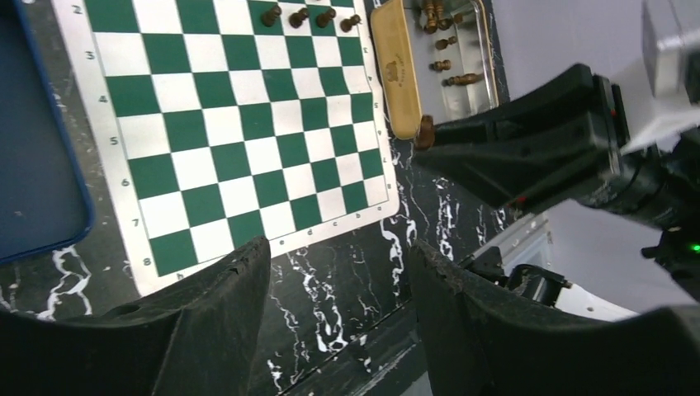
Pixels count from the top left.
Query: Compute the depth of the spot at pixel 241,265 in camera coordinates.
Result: Approx. 10.6 cm.
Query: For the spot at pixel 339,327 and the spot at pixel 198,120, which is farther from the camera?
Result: The spot at pixel 339,327.
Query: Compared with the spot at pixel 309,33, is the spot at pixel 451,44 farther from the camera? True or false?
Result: True.
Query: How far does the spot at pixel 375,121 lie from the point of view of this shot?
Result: Approx. 48.2 cm.
